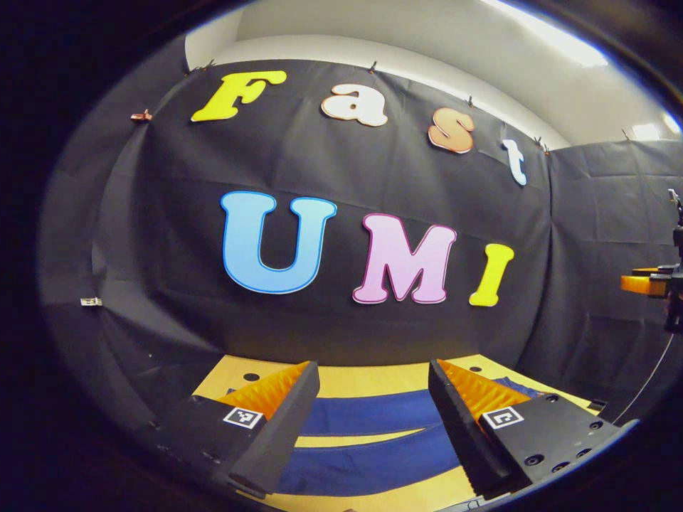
The surface at 439,200 has a depth from the camera of 0.706 metres.
Measured from the camera, the surface at 425,163 is 0.698 metres away.
The distance from the surface at 439,200 to the surface at 346,163 is 0.344 metres.
In the depth comparison of the surface at 468,217 and the surface at 271,163, the closer one is the surface at 271,163.
